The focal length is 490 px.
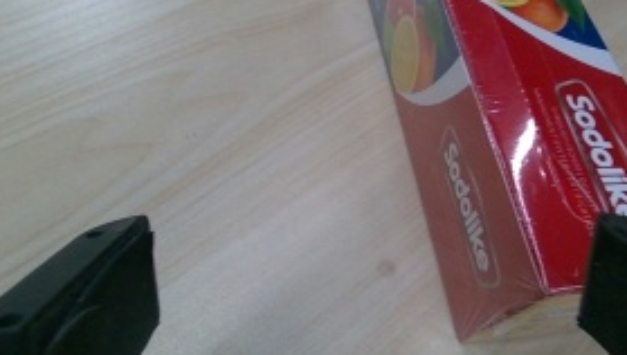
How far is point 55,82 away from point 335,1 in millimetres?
123

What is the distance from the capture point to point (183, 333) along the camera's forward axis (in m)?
0.145

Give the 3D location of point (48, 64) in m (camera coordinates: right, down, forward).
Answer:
(-0.101, -0.043, 0.190)

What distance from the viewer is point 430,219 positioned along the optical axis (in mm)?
170

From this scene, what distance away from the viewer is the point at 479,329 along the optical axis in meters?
0.140

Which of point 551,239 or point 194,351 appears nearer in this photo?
point 551,239

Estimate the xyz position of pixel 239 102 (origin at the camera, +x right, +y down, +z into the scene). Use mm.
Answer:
(-29, -29, 191)

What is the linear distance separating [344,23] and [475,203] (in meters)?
0.114

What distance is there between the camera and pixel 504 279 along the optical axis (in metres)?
0.126

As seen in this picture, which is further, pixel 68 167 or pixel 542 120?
pixel 68 167

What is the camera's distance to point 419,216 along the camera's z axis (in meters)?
0.174

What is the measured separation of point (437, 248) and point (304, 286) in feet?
0.156

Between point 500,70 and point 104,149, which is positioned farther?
point 104,149

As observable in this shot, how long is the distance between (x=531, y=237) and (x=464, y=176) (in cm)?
3.3

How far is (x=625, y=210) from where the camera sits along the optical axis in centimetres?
12.4

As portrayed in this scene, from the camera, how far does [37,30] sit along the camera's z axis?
19.7 cm

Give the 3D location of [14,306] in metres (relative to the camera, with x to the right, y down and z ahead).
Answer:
(-0.038, 0.017, 0.062)

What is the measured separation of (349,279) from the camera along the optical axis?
0.521 ft

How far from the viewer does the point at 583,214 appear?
0.400 feet

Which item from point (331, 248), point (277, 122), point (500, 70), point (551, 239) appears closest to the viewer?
point (551, 239)

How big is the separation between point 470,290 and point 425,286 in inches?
0.77

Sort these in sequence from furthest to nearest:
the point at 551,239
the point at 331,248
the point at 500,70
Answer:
1. the point at 331,248
2. the point at 500,70
3. the point at 551,239

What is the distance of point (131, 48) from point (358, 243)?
0.120 meters
